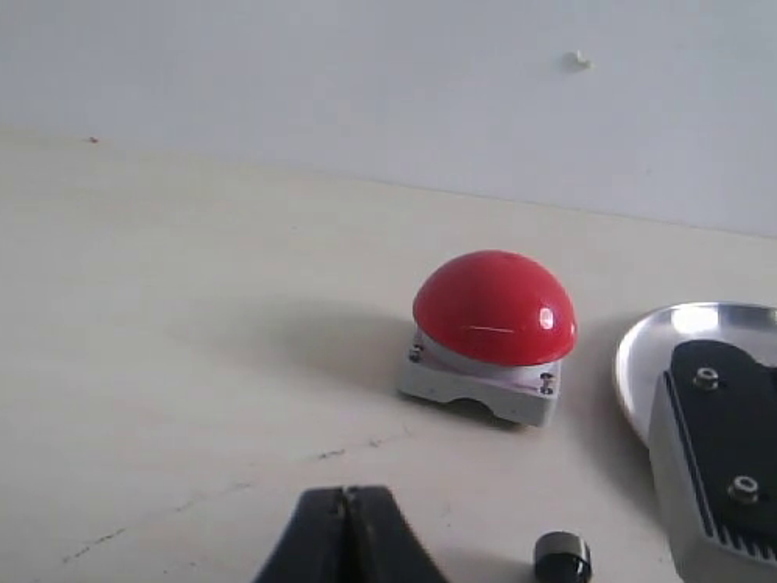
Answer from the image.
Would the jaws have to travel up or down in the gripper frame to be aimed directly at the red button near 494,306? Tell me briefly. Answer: Shift down.
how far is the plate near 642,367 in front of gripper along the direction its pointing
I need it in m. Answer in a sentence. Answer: Moving straight along its axis, the tool tip reaches the level of the plate near 642,367 after 0.343 m.
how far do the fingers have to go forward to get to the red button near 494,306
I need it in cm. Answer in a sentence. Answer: Along where the gripper points, the separation between its tips and the red button near 494,306 is 28.9 cm.
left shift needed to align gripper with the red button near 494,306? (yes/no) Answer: no
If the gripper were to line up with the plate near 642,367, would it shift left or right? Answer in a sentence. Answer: Relative to my fingers, the plate near 642,367 is on my right.
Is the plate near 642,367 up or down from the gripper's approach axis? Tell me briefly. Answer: Go down.
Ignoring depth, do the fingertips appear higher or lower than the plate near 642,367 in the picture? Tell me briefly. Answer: In the picture, the fingertips appear lower than the plate near 642,367.
